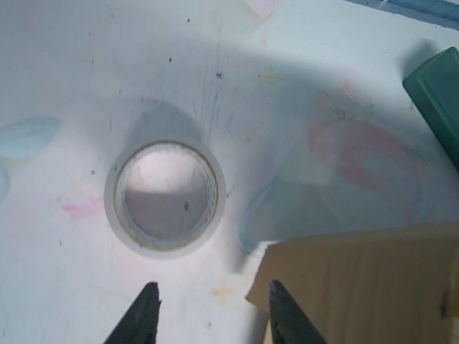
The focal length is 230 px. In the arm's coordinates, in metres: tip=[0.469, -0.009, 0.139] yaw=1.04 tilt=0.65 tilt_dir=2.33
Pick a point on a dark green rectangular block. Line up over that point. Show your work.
Dark green rectangular block: pixel (454, 105)
Spot straight below the gripper: (186, 249)
Gap right in the picture ≈ 0.324 m
Gap up in the picture ≈ 0.138 m
Picture right, in the arm's axes = (cos(yaw), sin(yaw)) = (cos(1.04), sin(1.04)) = (0.506, 0.862)
Picture up, in the arm's axes = (-sin(yaw), cos(yaw)) = (-0.862, 0.506)
Move = gap right × picture right + gap up × picture up = 0.324 × (0.506, 0.862) + 0.138 × (-0.862, 0.506) = (0.045, 0.349) m
Target = tip + move = (0.469, -0.009) + (0.045, 0.349) = (0.514, 0.340) m
Length of the move = √(0.045² + 0.349²) = 0.352 m
Lined up already (within 0.02 m)? 0.352 ≥ 0.02, so no
